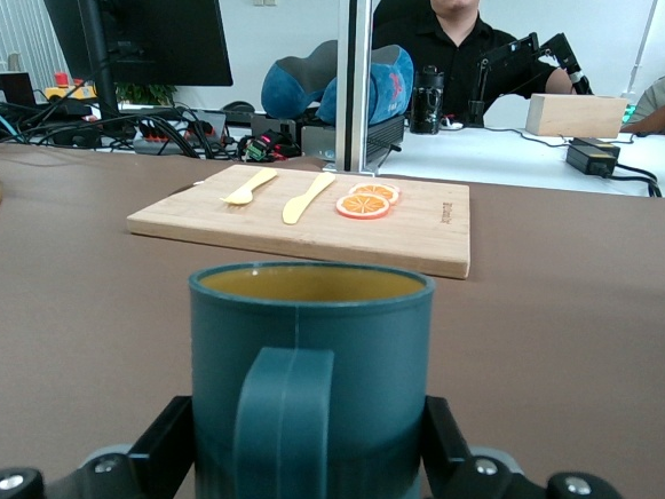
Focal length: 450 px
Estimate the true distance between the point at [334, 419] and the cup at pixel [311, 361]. ~1.9 cm
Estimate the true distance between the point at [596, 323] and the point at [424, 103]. ~86.0 cm
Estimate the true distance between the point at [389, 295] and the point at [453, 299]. ~18.7 cm
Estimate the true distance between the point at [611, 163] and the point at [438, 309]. ~59.3 cm
